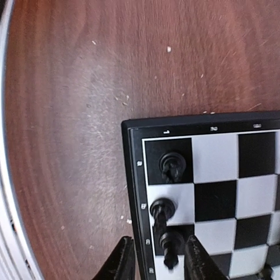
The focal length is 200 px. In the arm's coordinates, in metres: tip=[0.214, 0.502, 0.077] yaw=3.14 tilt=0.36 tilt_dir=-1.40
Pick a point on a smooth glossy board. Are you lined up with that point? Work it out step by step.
Smooth glossy board: pixel (216, 156)
Going straight down, the gripper lands at: (161, 218)
Gap right in the image: about 0.036 m
Gap up in the image: about 0.039 m
Image right, in the arm's axes = (cos(yaw), sin(yaw)) = (cos(3.14), sin(3.14)) = (-1.000, 0.002)
Image up, in the arm's axes = (-sin(yaw), cos(yaw)) = (-0.002, -1.000)
Move = gap right * image right + gap up * image up = 0.036 * (-1.000, 0.002) + 0.039 * (-0.002, -1.000) = (-0.036, -0.039) m
New position = tip + move = (0.214, 0.502) + (-0.036, -0.039) = (0.178, 0.463) m
Length of the move = sqrt((-0.036)^2 + (-0.039)^2) = 0.053 m
Lined up (within 0.02 m)? 0.053 >= 0.02, so no
